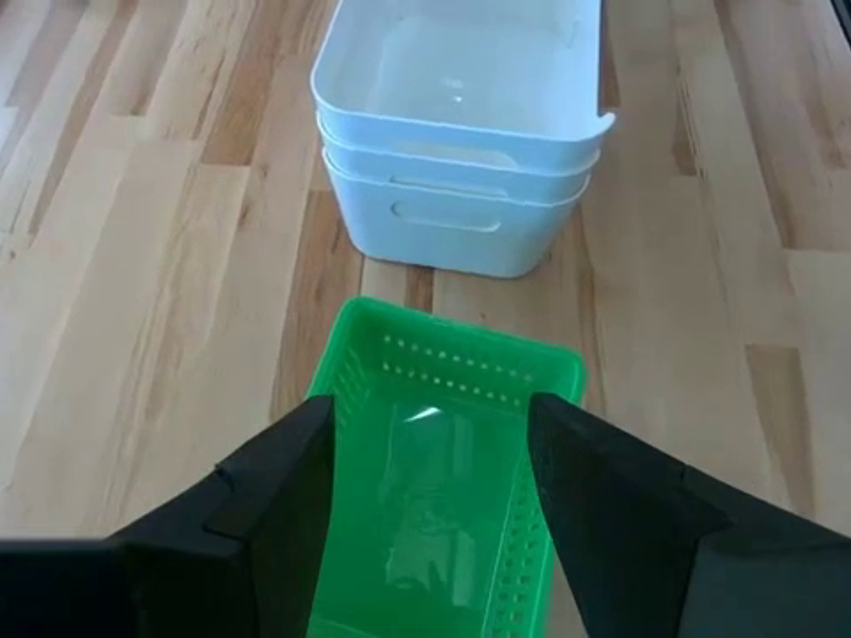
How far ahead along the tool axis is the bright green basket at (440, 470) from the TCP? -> Approximately 15.8 cm.
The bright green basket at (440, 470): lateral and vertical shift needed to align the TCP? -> Just 1.7 cm to the right and 11.8 cm down.
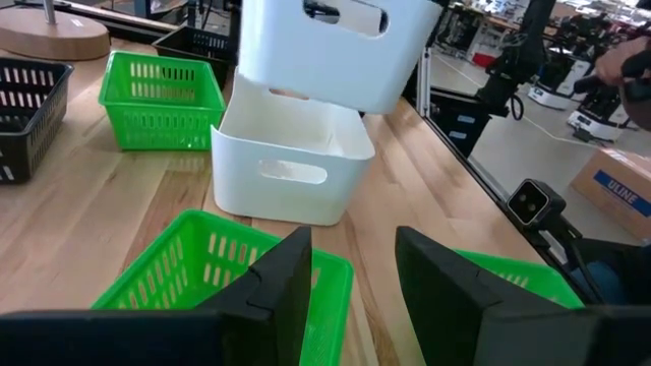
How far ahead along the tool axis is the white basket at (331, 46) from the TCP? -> Approximately 11.3 cm.
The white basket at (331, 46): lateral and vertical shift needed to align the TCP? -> Just 0.9 cm to the left and 6.7 cm up.
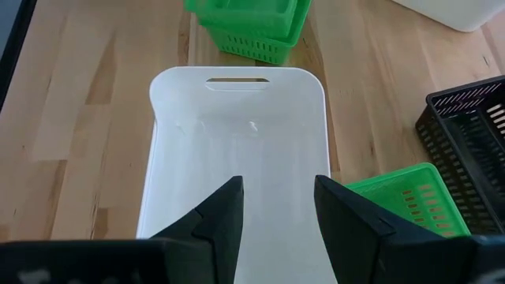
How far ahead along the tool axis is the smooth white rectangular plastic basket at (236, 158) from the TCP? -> Approximately 16.5 cm.
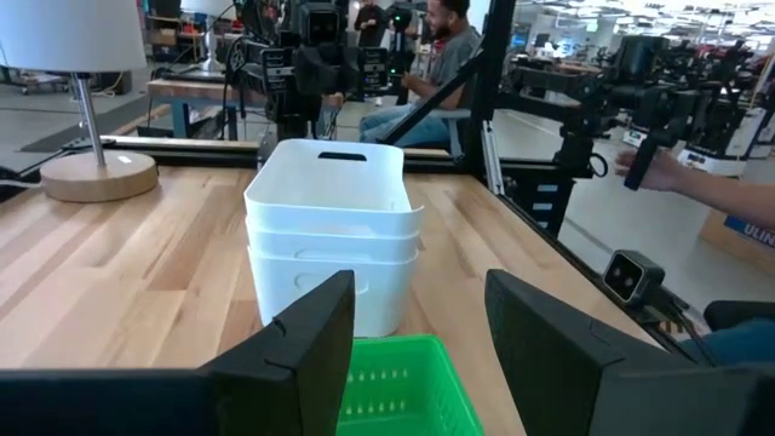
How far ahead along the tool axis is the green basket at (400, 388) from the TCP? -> Approximately 10.5 cm.
